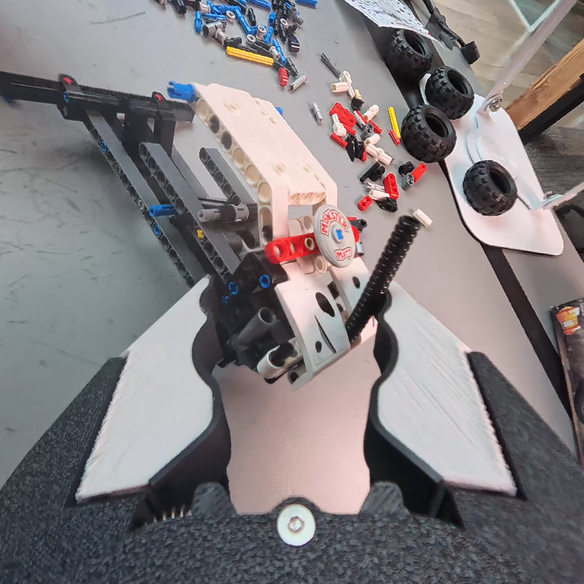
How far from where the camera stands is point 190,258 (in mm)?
156

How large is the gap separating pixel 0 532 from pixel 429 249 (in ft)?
0.972

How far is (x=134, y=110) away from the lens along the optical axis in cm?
17.4

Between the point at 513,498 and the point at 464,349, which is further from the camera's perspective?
the point at 464,349

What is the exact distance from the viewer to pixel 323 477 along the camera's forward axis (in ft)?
0.579

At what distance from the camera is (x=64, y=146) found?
19.2 cm

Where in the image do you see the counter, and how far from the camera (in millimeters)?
(8, 212), 168 millimeters

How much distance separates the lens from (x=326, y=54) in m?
0.334

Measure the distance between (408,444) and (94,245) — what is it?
0.580 ft

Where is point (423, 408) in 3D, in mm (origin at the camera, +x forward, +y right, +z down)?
(74, 30, 26)

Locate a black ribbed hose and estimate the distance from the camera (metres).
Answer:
[384, 268], 0.111 metres

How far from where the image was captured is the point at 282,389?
18.7 cm

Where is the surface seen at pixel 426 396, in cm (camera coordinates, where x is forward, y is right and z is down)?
(7.6, 3.2, 2.5)

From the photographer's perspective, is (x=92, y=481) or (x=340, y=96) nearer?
(x=92, y=481)

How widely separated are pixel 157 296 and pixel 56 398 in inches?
2.49

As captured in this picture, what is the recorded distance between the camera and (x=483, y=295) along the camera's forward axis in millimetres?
292

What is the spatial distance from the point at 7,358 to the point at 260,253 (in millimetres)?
120

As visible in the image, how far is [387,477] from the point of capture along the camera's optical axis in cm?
7.1
